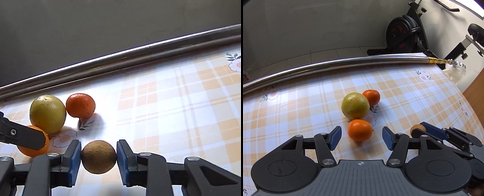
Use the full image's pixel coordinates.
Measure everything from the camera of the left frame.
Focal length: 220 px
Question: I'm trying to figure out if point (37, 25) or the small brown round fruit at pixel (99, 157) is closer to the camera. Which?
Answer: the small brown round fruit at pixel (99, 157)

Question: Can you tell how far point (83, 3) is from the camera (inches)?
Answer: 48.8 inches

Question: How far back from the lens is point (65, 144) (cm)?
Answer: 23.6 centimeters

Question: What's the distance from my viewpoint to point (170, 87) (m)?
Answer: 0.265 meters

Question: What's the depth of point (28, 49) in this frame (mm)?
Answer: 1447 millimeters

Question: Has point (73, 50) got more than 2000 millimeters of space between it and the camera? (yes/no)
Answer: no

